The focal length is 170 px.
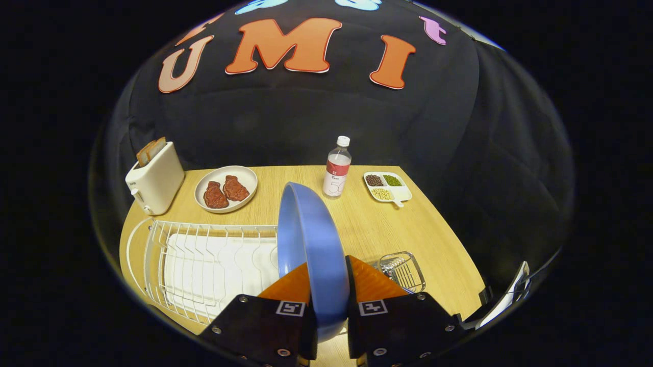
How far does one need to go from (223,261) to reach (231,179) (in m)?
0.272

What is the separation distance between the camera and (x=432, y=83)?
45.7 centimetres

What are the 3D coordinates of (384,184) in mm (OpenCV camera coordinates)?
(173, -21, 518)

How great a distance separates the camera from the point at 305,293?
83 millimetres

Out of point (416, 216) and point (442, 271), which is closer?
point (442, 271)

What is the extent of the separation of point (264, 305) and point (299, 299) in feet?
0.074

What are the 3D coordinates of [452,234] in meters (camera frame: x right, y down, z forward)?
(0.369, 0.155, 0.395)

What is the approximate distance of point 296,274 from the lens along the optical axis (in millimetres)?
107

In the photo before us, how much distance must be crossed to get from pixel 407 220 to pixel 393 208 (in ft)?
0.197

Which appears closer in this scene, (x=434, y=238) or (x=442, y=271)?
(x=442, y=271)

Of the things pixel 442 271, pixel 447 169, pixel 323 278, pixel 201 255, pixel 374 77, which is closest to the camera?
pixel 323 278

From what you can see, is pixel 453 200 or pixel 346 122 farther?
pixel 453 200

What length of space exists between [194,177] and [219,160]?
15.5 cm

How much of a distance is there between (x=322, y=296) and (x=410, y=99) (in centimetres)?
72.9

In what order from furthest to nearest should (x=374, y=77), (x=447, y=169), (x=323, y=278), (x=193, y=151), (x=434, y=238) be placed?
(x=447, y=169)
(x=193, y=151)
(x=374, y=77)
(x=434, y=238)
(x=323, y=278)

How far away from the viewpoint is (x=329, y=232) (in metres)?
0.108

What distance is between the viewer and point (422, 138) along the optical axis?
0.650 metres

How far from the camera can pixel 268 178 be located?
49.0 cm

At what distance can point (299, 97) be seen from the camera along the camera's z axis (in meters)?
0.462

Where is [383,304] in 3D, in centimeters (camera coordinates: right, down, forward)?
(2.6, 6.6, 6.2)

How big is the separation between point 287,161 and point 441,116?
715 mm

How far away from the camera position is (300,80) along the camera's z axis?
41.7cm

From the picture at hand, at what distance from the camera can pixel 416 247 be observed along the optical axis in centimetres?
35.5
